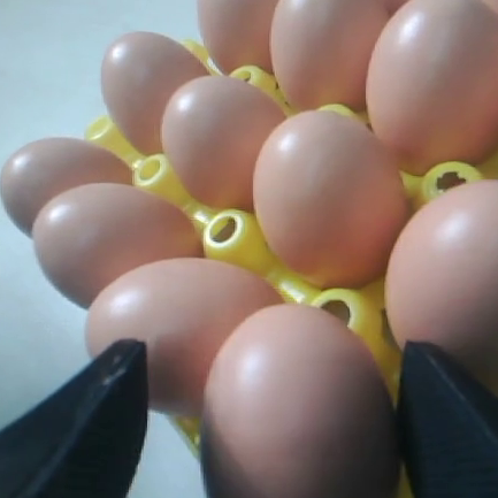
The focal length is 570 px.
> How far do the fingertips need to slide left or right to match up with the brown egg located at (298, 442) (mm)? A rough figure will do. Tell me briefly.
Roughly 3 mm right for the brown egg located at (298, 442).
